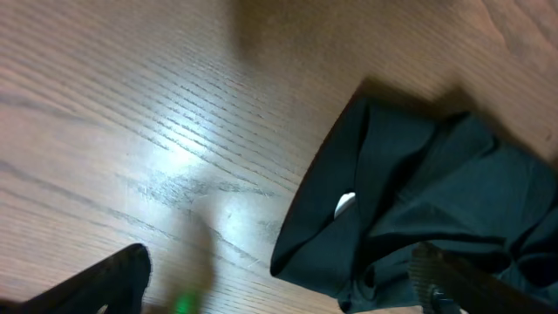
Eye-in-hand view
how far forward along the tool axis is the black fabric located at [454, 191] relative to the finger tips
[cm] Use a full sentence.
The gripper's remaining advance to be level with the black fabric located at [454, 191] is 12.2 centimetres.
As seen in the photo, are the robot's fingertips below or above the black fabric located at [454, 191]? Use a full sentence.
The robot's fingertips appear below the black fabric located at [454, 191] in the photo.
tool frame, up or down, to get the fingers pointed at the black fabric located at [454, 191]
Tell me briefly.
Go down.
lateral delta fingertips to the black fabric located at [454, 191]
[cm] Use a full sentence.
Measured sideways from the fingers, the position of the black fabric located at [454, 191] is 14.1 centimetres right.
